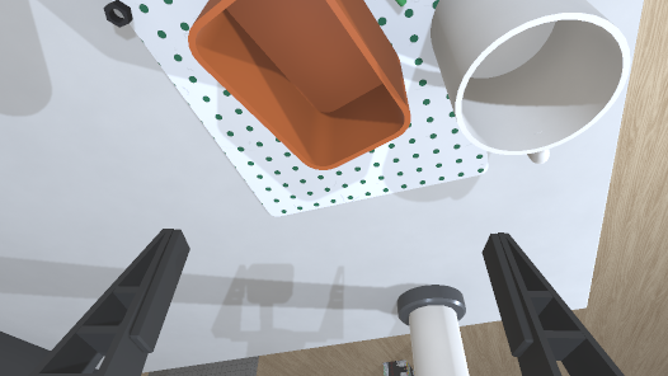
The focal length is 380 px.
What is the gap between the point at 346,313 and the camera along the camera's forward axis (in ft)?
1.799

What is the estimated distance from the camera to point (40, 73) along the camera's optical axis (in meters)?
0.273

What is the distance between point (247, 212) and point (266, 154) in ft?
0.282

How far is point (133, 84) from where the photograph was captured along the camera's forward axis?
0.910 ft

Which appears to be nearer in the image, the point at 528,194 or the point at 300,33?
the point at 300,33

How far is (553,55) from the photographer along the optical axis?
0.229 m

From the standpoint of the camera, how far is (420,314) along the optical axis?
479 millimetres

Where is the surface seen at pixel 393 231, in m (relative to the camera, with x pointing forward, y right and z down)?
(0.402, 0.063, 0.047)

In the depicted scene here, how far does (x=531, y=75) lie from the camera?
0.240 metres

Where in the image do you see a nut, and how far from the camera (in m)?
(114,17), 0.237 m

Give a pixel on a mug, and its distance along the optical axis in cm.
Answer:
(532,66), 24.2 cm

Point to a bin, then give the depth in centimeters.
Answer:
[304,55], 25.2 centimeters

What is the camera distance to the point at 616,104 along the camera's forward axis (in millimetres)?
278

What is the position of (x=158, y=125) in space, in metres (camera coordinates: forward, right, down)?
(0.304, -0.139, -0.050)

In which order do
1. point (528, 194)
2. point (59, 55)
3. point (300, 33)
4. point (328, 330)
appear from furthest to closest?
point (328, 330), point (528, 194), point (59, 55), point (300, 33)

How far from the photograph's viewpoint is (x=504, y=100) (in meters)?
0.239

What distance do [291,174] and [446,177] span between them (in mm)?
140

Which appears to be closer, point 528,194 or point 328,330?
point 528,194

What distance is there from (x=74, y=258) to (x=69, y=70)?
10.63 inches

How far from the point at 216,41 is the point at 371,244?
0.908ft
